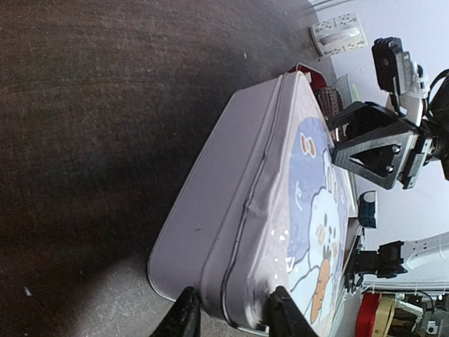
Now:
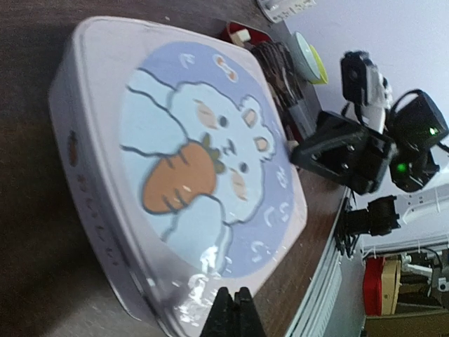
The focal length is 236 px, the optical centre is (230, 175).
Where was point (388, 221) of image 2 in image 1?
[394, 265]
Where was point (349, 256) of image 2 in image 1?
[352, 292]
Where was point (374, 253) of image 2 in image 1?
[372, 288]
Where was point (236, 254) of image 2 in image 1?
hidden
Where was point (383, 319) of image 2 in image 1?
out of view
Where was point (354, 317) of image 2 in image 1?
out of view
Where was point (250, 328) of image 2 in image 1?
on the gripper
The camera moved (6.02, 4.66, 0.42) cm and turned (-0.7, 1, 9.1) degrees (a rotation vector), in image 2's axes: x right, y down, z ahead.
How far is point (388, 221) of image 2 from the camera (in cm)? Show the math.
Match in image 1: (394, 265)
Lens distortion: too large to triangulate
Depth by eye: about 45.4 cm
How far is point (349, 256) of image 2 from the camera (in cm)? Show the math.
Match in image 1: (352, 292)
Lens distortion: too large to triangulate
Depth by eye: about 54.8 cm
